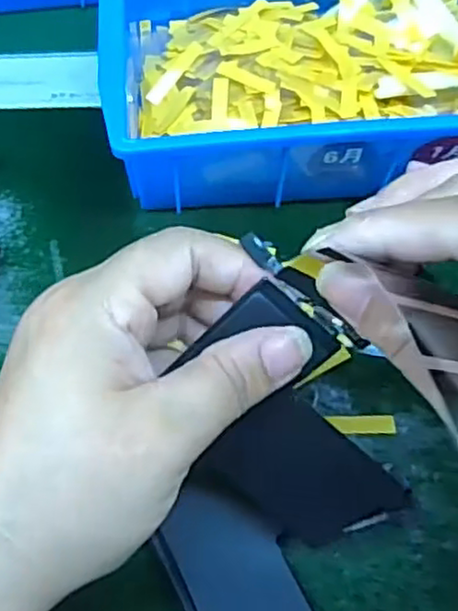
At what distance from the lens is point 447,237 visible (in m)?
0.167

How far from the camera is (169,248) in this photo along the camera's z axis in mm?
186

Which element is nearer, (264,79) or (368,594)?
(368,594)

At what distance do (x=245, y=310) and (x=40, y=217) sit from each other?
0.165 m

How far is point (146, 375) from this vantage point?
0.181 m

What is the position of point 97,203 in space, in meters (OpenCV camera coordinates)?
(-0.067, -0.053, 0.327)

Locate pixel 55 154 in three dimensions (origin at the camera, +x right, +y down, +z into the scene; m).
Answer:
(-0.092, -0.081, 0.336)

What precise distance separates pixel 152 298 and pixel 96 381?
2.9 centimetres

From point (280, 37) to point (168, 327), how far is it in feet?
0.610

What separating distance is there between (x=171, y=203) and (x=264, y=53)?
0.294 feet

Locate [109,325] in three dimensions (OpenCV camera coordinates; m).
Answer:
(-0.032, 0.005, 0.174)

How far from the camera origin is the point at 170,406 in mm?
176

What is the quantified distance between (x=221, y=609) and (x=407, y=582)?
70 mm

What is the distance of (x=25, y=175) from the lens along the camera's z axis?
33.0 cm

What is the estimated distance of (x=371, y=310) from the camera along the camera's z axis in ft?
0.592

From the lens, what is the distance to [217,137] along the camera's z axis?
0.910 ft

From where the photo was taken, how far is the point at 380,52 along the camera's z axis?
1.099 ft

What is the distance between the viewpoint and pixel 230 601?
0.245 metres

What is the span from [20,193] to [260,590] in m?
0.209
